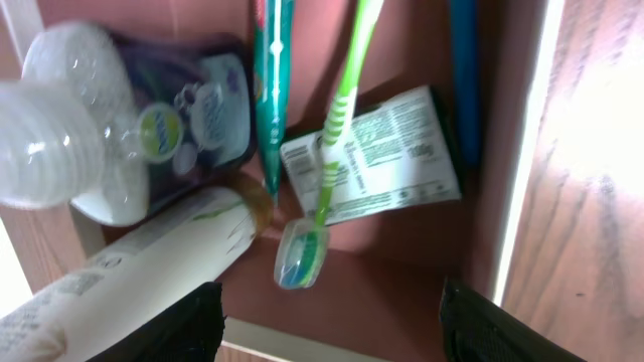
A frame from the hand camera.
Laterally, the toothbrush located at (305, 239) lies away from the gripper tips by 0.9 centimeters left.
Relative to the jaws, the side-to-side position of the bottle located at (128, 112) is 6.9 centimeters left.
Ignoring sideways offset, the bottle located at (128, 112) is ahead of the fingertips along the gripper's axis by 4.4 centimeters.
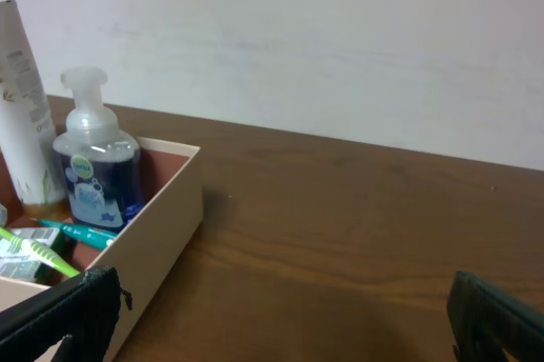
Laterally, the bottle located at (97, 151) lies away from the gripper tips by 15.8 centimeters left.
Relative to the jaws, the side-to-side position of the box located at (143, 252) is 10.4 centimeters left.
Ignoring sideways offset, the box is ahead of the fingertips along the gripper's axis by 13.7 centimeters.
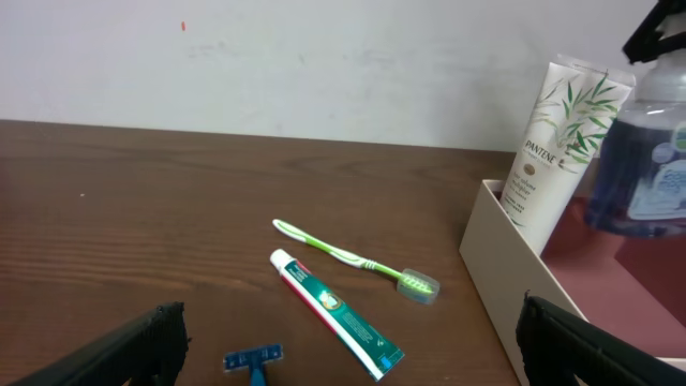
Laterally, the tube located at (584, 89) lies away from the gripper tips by 17.1 centimeters right.
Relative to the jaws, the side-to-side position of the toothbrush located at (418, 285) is 6.8 centimeters right.
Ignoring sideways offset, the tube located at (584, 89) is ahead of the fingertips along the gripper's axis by 18.1 centimeters.
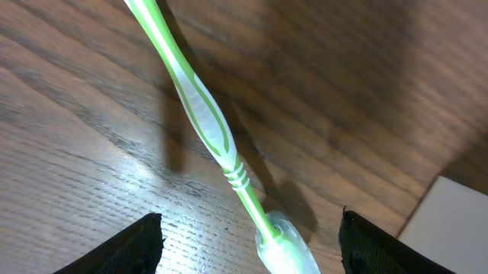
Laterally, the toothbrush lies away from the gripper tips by 1.9 centimeters right.
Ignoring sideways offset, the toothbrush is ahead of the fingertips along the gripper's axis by 0.5 centimeters.
